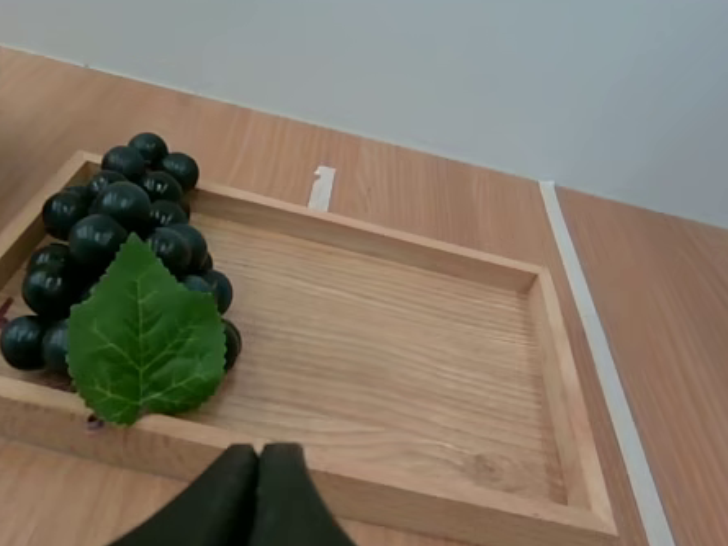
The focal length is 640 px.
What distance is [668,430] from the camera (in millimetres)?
310

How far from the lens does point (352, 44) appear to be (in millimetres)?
438

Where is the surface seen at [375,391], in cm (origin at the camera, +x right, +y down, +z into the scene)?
(0.5, 5.1, 27.0)

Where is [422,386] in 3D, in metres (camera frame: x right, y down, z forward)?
(0.026, 0.050, 0.280)

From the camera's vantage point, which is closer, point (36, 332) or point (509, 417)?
point (36, 332)

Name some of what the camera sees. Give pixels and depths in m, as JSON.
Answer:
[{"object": "grapes", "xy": [118, 242], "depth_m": 0.221}]

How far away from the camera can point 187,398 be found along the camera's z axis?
216 mm

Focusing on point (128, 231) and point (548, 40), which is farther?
point (548, 40)

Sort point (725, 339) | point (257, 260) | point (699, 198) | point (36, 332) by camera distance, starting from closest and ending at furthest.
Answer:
1. point (36, 332)
2. point (257, 260)
3. point (725, 339)
4. point (699, 198)

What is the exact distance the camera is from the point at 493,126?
467 millimetres

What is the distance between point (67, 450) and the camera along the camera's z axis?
21.8 cm

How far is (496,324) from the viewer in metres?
0.326

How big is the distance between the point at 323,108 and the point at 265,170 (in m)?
0.089

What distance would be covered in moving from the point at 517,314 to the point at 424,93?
0.639 feet

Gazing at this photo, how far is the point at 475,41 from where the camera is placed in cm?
43.2

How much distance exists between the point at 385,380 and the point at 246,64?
0.907 feet

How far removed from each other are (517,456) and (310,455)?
0.094 metres

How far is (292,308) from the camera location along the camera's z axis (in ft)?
0.976
